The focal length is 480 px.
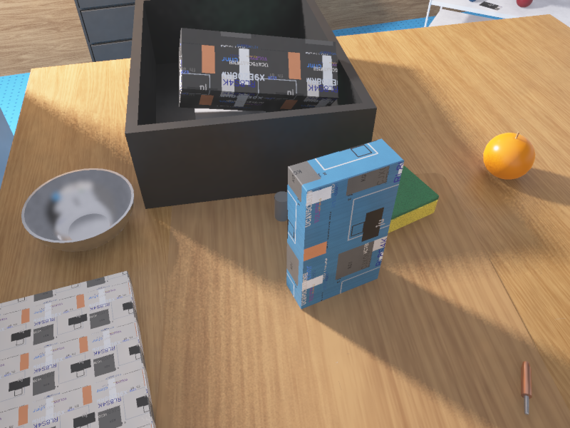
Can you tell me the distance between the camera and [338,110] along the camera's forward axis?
0.59 m

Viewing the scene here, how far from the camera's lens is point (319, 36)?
2.522 feet

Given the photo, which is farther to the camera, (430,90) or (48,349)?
(430,90)

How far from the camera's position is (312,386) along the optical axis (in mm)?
466

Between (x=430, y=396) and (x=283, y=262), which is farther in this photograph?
(x=283, y=262)

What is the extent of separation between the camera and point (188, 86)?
1.947 feet

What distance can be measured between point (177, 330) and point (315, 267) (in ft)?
0.53

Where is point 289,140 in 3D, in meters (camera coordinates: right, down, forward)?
(0.006, -0.091, 0.602)

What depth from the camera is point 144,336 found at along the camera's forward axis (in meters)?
0.51

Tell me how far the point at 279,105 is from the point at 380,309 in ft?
1.00

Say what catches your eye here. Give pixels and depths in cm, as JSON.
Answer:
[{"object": "cylinder", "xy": [281, 206], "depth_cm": 60.3}, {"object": "box", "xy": [255, 71], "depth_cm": 61.7}, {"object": "bowl", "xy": [79, 209], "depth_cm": 62.8}, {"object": "plug", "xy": [526, 384], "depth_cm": 45.8}]

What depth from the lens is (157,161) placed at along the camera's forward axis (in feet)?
1.93

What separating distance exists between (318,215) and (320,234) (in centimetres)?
2.6

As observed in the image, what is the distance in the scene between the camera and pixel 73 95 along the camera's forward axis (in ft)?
2.74

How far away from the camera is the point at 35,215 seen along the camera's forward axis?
1.924 feet

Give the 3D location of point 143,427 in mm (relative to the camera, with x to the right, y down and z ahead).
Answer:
(-122, 184, 418)

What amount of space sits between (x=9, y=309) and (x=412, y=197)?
18.62 inches

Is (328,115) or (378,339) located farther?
(328,115)
